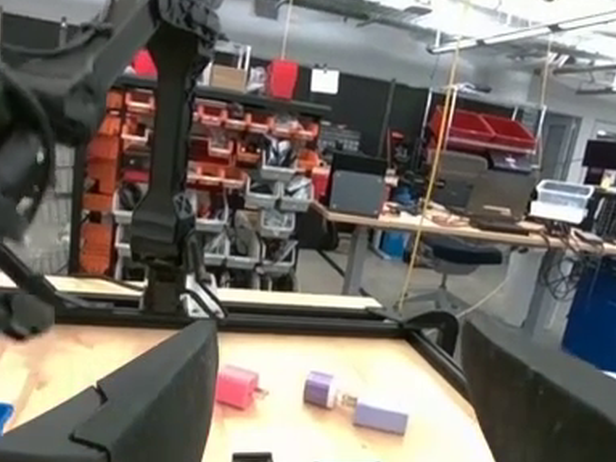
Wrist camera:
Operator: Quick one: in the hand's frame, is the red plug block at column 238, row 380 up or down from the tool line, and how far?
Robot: 25.7 centimeters down
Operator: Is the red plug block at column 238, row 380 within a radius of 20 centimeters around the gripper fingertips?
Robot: no
